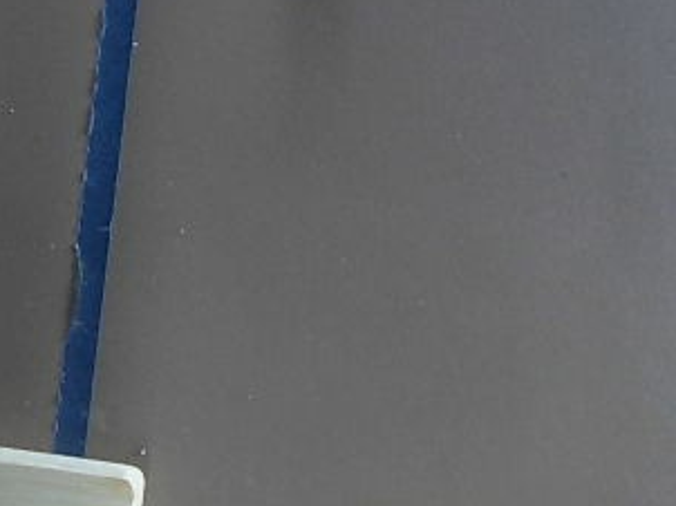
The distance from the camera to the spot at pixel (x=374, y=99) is 320 millimeters.
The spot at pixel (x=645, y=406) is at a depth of 323 millimeters.
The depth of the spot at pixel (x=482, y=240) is 321 millimeters.
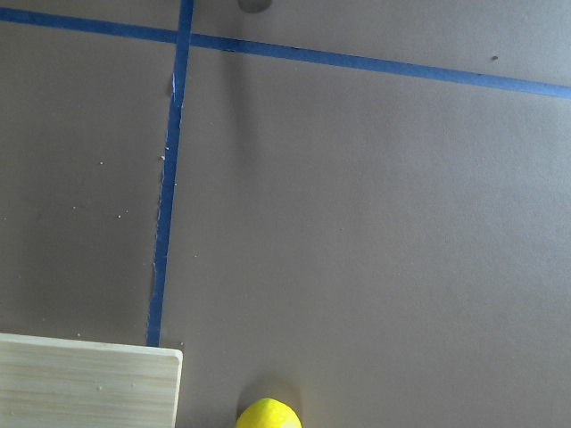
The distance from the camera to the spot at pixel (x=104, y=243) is 319 millimeters.
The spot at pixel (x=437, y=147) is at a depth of 348 millimeters.
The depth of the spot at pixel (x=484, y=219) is 353 millimeters.
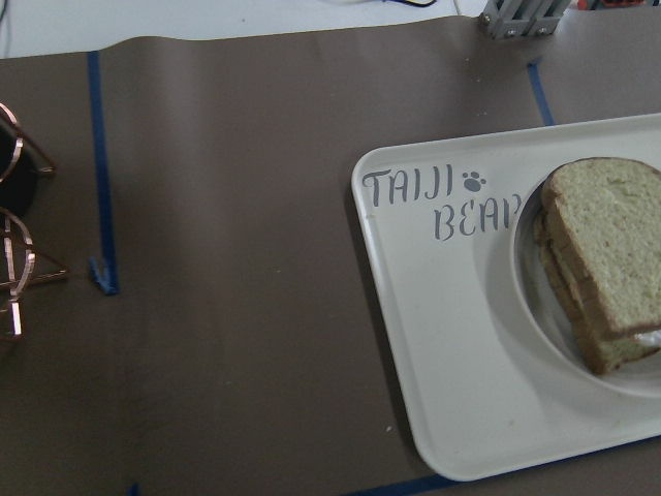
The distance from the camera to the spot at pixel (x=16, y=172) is 356 millimeters.
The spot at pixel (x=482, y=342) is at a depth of 377 millimeters.
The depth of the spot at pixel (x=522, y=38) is 474 millimeters.
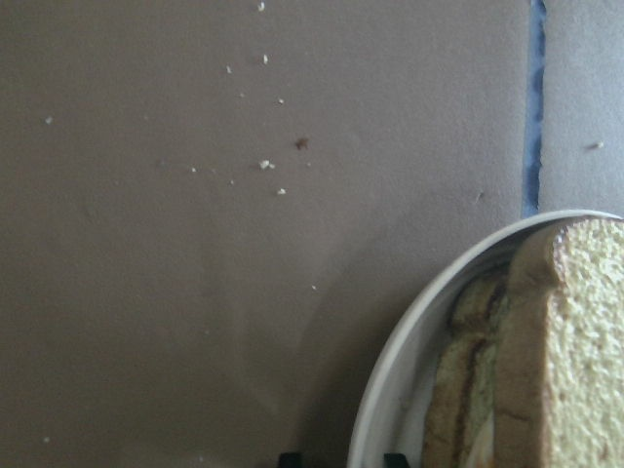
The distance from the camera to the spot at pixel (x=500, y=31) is 201 millimeters.
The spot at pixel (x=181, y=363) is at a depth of 148 millimeters.
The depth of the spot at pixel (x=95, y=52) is 142 millimeters.
